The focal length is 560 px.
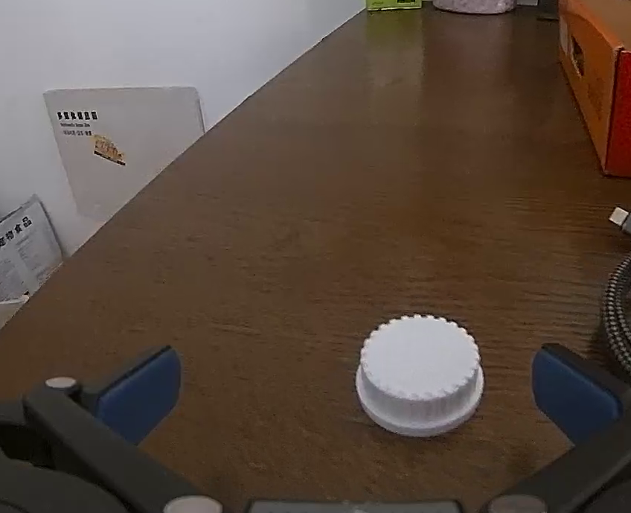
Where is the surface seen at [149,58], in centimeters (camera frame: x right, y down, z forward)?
(-32.1, -36.8, 97.3)

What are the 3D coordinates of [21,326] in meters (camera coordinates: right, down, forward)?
(-0.137, 0.034, 0.231)

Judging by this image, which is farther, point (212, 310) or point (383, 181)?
point (383, 181)

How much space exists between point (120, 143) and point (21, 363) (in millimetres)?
995

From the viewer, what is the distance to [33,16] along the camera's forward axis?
101.8 centimetres

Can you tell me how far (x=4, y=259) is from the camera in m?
1.26

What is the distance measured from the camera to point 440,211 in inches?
10.49

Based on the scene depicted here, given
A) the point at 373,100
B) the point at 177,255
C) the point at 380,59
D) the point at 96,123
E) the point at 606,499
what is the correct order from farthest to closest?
the point at 96,123, the point at 380,59, the point at 373,100, the point at 177,255, the point at 606,499

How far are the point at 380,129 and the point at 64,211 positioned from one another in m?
1.21

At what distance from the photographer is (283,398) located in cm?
18.6

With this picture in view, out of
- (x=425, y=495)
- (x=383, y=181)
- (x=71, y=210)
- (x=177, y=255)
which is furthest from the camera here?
(x=71, y=210)

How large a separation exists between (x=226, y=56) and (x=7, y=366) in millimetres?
803

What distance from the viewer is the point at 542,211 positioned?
25.7 cm

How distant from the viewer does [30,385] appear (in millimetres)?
201

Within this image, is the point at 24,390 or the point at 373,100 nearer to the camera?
the point at 24,390

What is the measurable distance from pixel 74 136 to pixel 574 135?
1.12m

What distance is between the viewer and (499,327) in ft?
0.65

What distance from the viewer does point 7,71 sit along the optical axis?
1143 millimetres

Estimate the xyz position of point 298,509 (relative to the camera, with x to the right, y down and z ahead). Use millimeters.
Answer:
(-2, 31, 62)

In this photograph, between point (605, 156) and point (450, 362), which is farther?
point (605, 156)

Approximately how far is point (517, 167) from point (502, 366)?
0.15m

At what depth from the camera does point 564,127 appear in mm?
330

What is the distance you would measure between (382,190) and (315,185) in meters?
0.04
